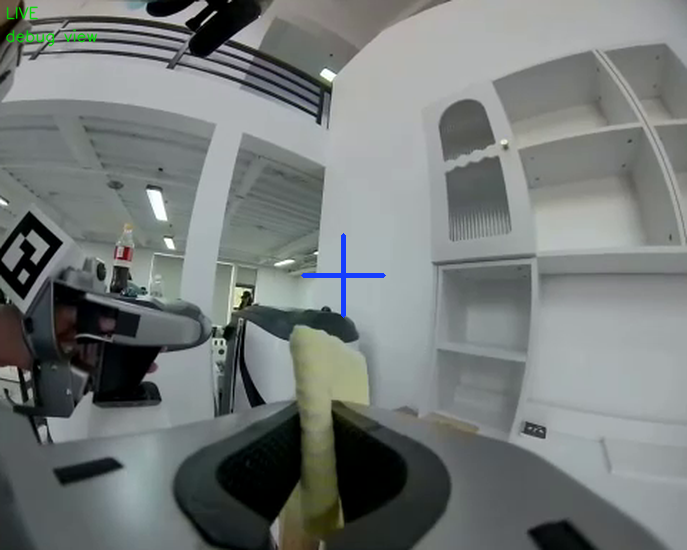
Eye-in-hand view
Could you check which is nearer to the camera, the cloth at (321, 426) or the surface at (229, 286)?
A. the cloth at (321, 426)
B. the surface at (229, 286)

A

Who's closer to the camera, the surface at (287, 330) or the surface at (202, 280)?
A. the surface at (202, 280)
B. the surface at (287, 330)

B

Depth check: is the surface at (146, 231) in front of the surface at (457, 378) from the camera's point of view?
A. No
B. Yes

A

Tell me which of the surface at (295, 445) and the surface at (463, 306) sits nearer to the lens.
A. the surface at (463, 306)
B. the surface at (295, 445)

B

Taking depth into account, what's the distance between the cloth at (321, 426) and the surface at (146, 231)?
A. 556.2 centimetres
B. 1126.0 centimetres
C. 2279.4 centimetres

A

